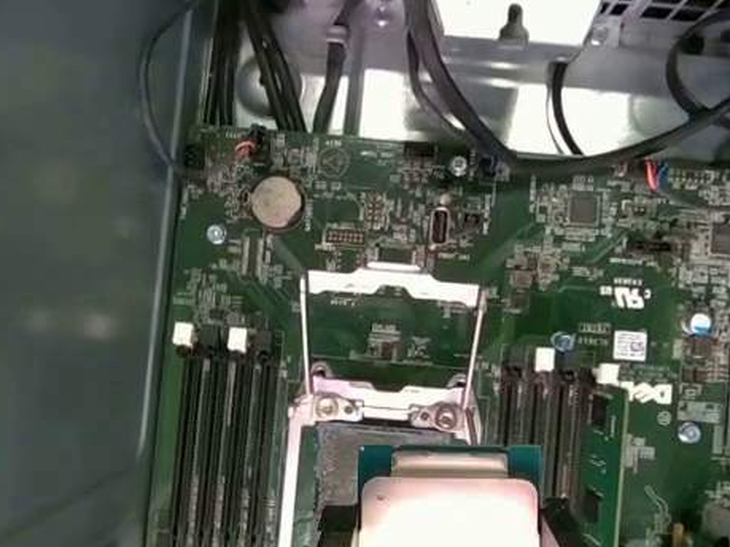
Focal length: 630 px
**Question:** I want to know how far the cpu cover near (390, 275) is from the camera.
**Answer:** 25.3 centimetres

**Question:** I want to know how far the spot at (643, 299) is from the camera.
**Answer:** 24.5 centimetres

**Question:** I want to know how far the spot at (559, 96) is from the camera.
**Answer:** 25.5 centimetres

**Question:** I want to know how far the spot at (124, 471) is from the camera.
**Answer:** 23.6 centimetres

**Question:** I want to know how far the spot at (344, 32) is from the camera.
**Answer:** 27.1 centimetres

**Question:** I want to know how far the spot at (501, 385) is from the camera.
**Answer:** 24.3 centimetres

